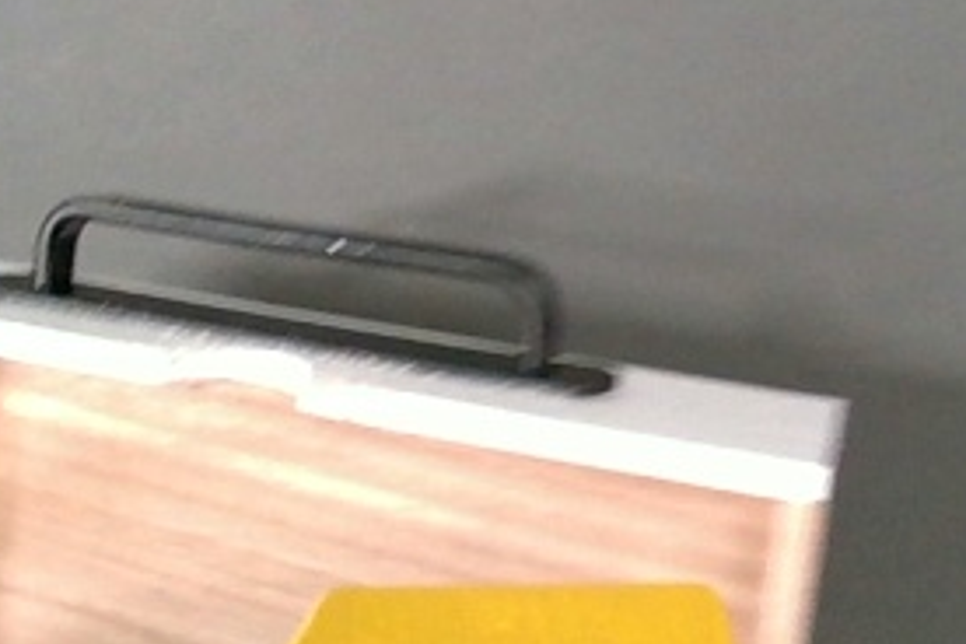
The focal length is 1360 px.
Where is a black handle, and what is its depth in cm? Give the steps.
Position in the image: (505, 274)
Edge pixels: (38, 238), (559, 325)
Apparent size = sqrt((559 - 38)^2 + (325 - 238)^2) = 528 px
Physical size: about 16.4 cm
Depth = focal length * physical size / apparent size = 1360 * 16.4 / 528 = 42.2 cm
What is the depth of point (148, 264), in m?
0.554
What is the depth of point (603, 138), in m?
0.505
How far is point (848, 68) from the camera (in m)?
0.482
